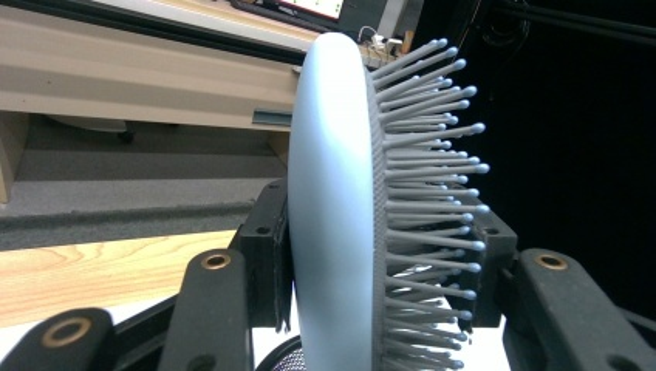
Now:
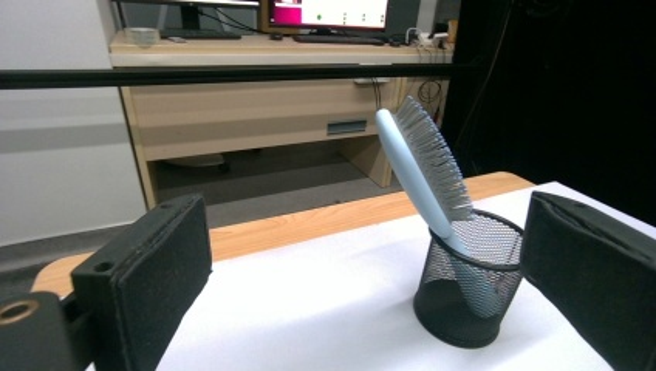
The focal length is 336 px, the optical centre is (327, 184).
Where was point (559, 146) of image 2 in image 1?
[488, 182]
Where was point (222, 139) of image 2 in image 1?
[114, 103]
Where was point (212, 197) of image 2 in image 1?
[99, 170]
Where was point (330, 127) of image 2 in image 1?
[256, 115]
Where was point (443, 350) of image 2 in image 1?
out of view
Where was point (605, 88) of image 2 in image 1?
[540, 133]
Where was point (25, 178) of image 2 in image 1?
out of view
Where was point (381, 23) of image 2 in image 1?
[335, 13]
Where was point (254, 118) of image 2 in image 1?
[162, 85]
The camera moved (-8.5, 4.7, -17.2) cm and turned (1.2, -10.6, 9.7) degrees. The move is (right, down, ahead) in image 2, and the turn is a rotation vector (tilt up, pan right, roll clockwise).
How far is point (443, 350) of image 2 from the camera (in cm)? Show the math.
In image 1: out of view, so can't triangulate
Estimated depth ≈ 29.7 cm
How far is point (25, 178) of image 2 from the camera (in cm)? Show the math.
In image 1: out of view, so can't triangulate
Estimated depth ≈ 111.5 cm
